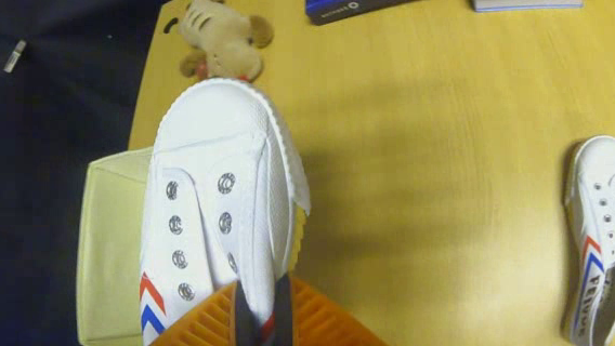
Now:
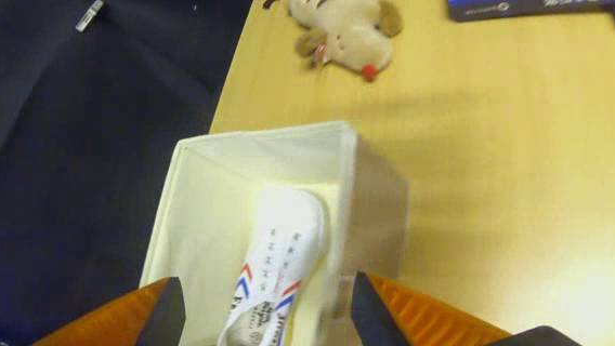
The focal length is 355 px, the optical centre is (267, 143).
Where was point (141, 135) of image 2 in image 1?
[72, 160]
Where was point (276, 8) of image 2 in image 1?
[174, 31]
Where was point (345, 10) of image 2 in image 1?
[220, 30]
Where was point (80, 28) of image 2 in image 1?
[8, 69]
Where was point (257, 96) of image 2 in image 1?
[156, 115]
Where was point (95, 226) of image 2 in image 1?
[50, 249]
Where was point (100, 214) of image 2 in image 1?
[52, 237]
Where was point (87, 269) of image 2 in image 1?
[50, 290]
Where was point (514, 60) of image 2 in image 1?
[367, 52]
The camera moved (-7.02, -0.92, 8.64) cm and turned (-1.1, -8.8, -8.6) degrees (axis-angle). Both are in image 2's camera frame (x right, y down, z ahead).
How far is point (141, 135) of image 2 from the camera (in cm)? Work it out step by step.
In image 1: (72, 160)
Lens distortion: too large to triangulate
Depth by eye ~ 90.3 cm
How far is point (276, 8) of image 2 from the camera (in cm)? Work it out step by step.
In image 1: (174, 31)
Lens distortion: too large to triangulate
Depth by eye ~ 68.3 cm
